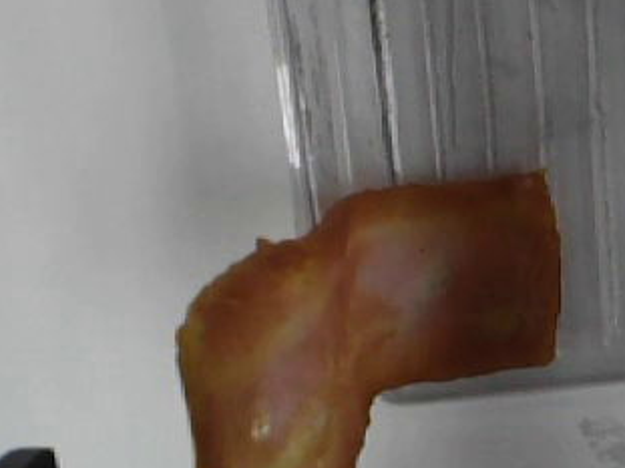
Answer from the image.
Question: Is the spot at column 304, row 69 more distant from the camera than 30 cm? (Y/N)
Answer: N.

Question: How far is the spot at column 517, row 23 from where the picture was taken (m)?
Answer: The camera is 0.202 m from the spot at column 517, row 23.

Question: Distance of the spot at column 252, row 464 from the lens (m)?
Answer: Maybe 0.133 m.

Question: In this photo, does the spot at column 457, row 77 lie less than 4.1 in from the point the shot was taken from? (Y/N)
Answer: N.

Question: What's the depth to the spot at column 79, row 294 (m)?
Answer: About 0.218 m from the camera.

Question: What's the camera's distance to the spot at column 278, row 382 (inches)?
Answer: It's roughly 5.5 in from the lens.

